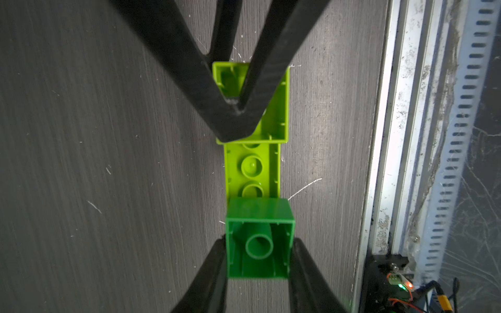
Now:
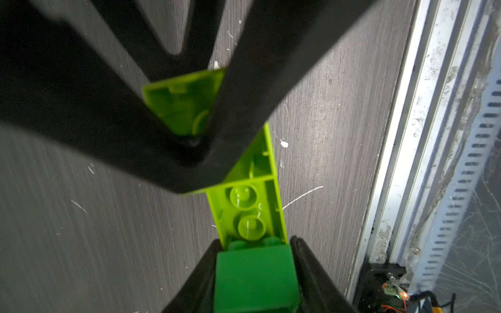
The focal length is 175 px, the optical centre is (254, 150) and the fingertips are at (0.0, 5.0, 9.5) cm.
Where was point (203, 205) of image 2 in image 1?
[211, 201]
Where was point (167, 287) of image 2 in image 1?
[175, 289]
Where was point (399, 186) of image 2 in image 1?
[391, 175]
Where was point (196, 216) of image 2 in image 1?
[204, 213]
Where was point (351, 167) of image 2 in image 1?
[346, 159]
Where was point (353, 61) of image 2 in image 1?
[339, 65]
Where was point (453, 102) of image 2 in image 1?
[429, 96]
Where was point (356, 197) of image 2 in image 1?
[353, 187]
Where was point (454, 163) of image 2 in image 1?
[439, 151]
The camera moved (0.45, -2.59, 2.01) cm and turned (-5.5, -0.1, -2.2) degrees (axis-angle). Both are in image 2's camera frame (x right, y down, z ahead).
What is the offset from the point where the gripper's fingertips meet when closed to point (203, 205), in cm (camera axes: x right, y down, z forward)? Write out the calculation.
In image 1: (211, 201)
Lens distortion: small
With the camera's turn undone = (211, 201) rotated by (5.5, 0.1, 2.2) degrees = (211, 182)
Shift in y = 182 - 205 = -23 px
Pixels from centre = 182 - 150 = 32 px
Depth = (focal length × move down - pixels from centre × move ahead) / shift = (175 × (-2.59) - 32 × 2.01) / (-23) = (-453.25 - 64.32) / (-23) = -517.57 / (-23) = 22.5 cm
Right of the camera ≈ -6.6 cm
Down from the camera ≈ 6.6 cm
From the fingertips = (right, down, depth) - fingertips = (-6.6, 6.6, 22.5) - (0.0, 5.0, 9.5) = (-6.6, 1.6, 13.0) cm
Between the fingers? no
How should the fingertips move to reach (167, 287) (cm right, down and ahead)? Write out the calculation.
In image 1: (175, 289)
Lens distortion: small
With the camera's turn undone = (175, 289) rotated by (5.5, 0.1, 2.2) degrees = (176, 261)
Shift in y = 261 - 287 = -26 px
Pixels from centre = 261 - 150 = 111 px
Depth = (focal length × move down - pixels from centre × move ahead) / shift = (175 × (-2.59) - 111 × 2.01) / (-26) = (-453.25 - 223.11) / (-26) = -676.36 / (-26) = 26.0 cm
Right of the camera ≈ -13.1 cm
Down from the camera ≈ 19.0 cm
From the fingertips = (right, down, depth) - fingertips = (-13.1, 19.0, 26.0) - (0.0, 5.0, 9.5) = (-13.1, 14.0, 16.5) cm
Between the fingers? no
